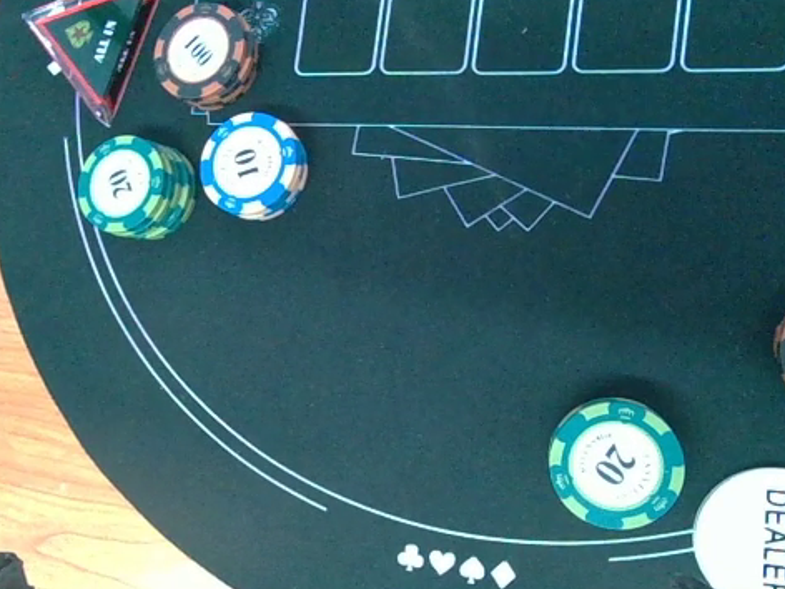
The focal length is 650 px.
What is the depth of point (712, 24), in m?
0.221
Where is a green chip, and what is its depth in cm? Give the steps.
Position in the image: (616, 458)
Edge pixels: (549, 464), (684, 464)
Apparent span = 684 − 549 = 135 px
Physical span ≈ 4.0 cm
Depth = focal length × physical span ÷ apparent span = 650 × 4.0 ÷ 135 = 19.3 cm
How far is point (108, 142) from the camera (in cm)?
26.4
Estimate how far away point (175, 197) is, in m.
0.261
